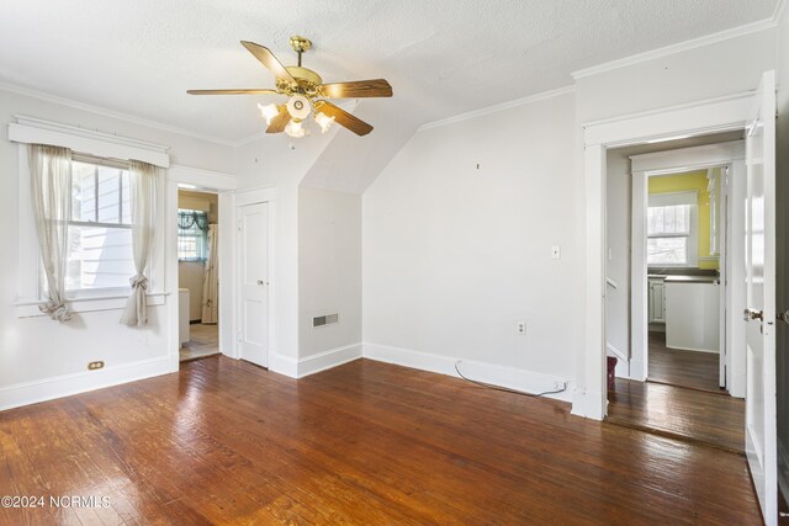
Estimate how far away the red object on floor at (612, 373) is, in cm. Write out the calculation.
Edge pixels: (612, 356), (612, 390)
True size ≈ 31.9 cm
Size in the image = 390 − 356 = 34 px
Focal length ≈ 380 px
Distance from the camera = focal length × true size / size in the image = 380 × 31.9 / 34 = 356.5 cm
